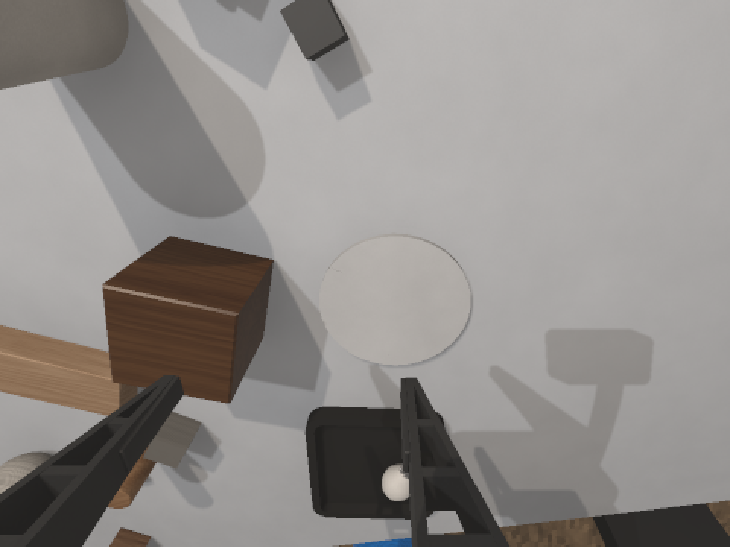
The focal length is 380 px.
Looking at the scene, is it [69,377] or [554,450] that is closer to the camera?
[69,377]

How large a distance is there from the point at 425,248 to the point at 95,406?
0.243 m

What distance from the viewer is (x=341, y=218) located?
21.6cm

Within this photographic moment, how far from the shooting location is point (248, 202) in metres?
0.217

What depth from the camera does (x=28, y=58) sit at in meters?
0.135

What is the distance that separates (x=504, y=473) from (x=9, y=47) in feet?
1.232

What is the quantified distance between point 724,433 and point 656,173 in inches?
9.21

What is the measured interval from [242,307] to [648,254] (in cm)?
22.9

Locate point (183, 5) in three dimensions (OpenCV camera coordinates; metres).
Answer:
(-0.079, -0.119, 0.176)

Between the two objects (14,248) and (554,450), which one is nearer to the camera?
(14,248)

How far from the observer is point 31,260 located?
245 mm

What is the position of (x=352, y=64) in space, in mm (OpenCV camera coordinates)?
(-5, -99, 180)

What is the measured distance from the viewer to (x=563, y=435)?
285mm

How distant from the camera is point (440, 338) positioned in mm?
245

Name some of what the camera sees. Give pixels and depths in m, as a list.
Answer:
- bulb [396,483]: 0.287 m
- block [187,316]: 0.182 m
- tray [356,461]: 0.309 m
- coaster [394,300]: 0.234 m

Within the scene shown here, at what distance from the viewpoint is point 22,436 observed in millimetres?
322

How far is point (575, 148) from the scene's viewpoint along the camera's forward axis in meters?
0.188
